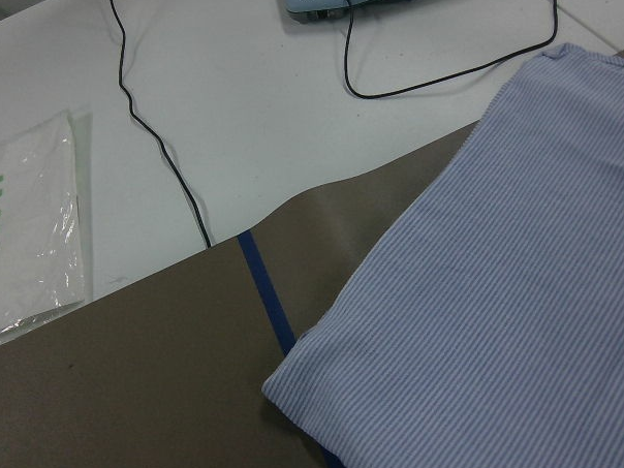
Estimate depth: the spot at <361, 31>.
Roughly 22.8 inches
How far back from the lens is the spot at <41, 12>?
Roughly 29.9 inches
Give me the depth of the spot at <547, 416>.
Roughly 9.2 inches
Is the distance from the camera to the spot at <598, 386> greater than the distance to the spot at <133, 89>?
No
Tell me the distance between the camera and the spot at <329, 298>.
Roughly 11.6 inches
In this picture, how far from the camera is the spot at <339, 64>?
Roughly 22.0 inches
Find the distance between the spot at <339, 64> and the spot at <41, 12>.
Roughly 20.7 inches
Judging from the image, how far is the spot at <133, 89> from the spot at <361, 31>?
Roughly 11.6 inches
